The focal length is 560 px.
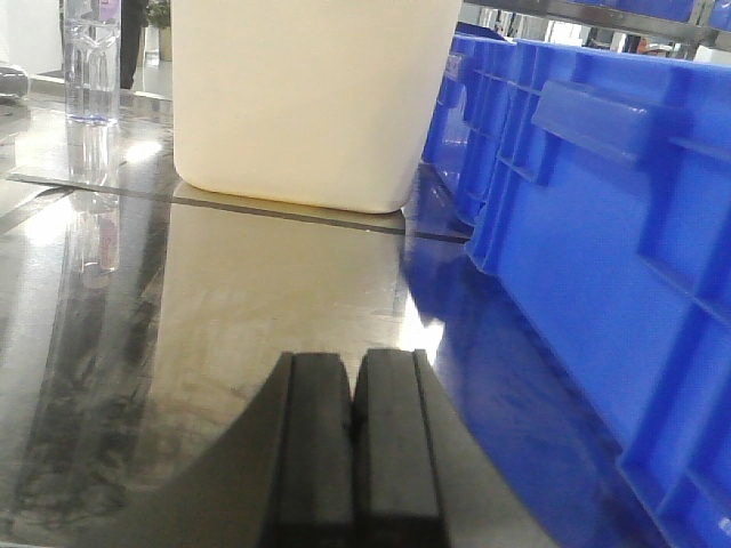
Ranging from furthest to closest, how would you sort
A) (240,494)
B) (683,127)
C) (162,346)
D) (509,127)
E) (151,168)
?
(151,168), (509,127), (162,346), (683,127), (240,494)

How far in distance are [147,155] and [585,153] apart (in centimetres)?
44.1

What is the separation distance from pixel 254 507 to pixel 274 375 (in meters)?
0.035

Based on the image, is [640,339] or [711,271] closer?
[711,271]

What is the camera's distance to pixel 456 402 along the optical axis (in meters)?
0.274

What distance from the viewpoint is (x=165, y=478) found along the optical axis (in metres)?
0.204

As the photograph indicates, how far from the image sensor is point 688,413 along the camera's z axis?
8.26 inches

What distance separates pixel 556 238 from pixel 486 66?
230mm

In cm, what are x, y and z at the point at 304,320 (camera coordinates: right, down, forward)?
(-2.9, 4.3, 32.7)

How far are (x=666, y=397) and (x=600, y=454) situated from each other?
0.050 m

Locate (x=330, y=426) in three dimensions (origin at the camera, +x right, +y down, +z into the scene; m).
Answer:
(-0.004, 0.028, 0.087)

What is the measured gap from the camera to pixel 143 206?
17.72 inches

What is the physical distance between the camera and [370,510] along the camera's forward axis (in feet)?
0.229

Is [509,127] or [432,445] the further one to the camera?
[509,127]

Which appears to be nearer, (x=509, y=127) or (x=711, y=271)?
(x=711, y=271)

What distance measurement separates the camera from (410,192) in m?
0.529

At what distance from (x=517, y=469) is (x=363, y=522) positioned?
189 mm

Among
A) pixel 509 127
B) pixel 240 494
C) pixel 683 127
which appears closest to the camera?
pixel 240 494

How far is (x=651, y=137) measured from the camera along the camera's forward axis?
228 mm

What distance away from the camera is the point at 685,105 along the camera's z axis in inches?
8.91

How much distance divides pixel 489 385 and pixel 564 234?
94 mm

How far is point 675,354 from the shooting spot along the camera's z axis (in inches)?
8.43

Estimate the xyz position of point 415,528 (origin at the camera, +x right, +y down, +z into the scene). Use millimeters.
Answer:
(7, 34, 69)
